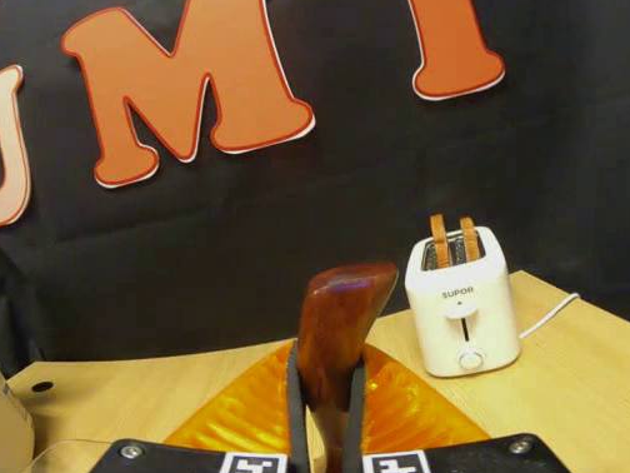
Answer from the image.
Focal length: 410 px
### is the spot at (125,280) more distant from the lens than the spot at (624,262)
(1) Yes
(2) No
1

### How distant is the spot at (386,199) from the spot at (125,280)?
(1) 52 cm
(2) 141 cm
(3) 233 cm
(4) 86 cm
1

### Report the depth value at the spot at (386,199).
(1) 65 cm
(2) 128 cm
1

### Not the pixel distance, the real one: how far is the spot at (624,262) from the spot at (390,180)?
(1) 10 cm
(2) 28 cm
(3) 48 cm
(4) 17 cm
3

### Need depth of the spot at (64,111) from the camera.
(1) 15 cm
(2) 23 cm
(3) 60 cm
(4) 37 cm
3

### So which is further, the spot at (201,223) or the spot at (338,304)?
(1) the spot at (338,304)
(2) the spot at (201,223)
2

### The spot at (390,180) is how far from the camera?
(1) 41 cm
(2) 100 cm
(3) 64 cm
(4) 27 cm
3

